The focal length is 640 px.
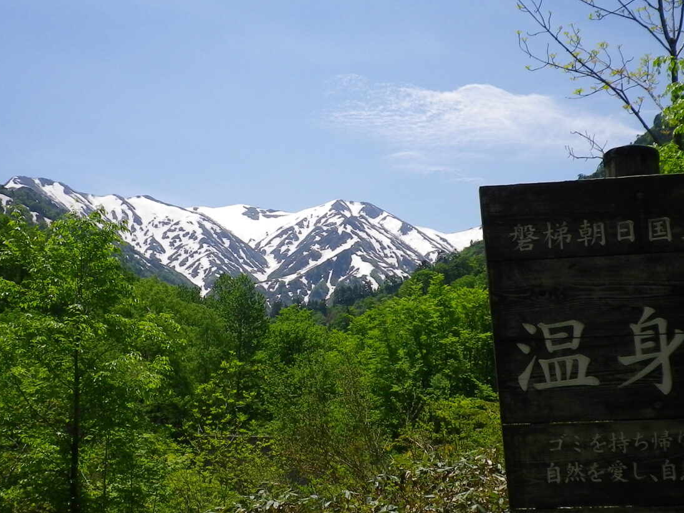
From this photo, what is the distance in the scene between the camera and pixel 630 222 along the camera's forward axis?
260 centimetres

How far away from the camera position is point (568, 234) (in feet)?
8.61

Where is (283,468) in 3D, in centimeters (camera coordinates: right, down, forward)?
(-121, 439, 1302)

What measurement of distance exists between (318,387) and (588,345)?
46.9 ft

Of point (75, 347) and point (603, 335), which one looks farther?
point (75, 347)

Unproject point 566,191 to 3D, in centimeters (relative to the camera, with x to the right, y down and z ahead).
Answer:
(92, -26, 264)

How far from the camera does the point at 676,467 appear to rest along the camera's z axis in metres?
2.44

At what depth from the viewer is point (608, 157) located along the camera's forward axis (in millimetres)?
2915

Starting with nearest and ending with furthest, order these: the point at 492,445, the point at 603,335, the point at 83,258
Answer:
the point at 603,335 < the point at 492,445 < the point at 83,258

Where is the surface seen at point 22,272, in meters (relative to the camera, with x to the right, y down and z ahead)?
(-15.40, 0.79, 30.51)

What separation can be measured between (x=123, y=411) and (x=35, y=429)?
160 centimetres

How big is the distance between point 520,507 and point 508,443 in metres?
0.24

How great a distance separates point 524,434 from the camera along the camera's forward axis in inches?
99.2

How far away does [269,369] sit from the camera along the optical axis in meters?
28.1

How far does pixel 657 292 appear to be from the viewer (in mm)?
2542

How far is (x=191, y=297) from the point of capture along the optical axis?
2124 inches

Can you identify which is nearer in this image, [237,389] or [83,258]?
[83,258]

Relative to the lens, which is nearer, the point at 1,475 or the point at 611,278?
the point at 611,278

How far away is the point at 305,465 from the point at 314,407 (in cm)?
184

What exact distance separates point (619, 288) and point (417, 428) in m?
11.3

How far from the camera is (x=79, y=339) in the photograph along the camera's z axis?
11.2m

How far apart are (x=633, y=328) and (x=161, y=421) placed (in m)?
30.5

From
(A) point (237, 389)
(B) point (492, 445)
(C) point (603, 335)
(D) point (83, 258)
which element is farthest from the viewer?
(A) point (237, 389)
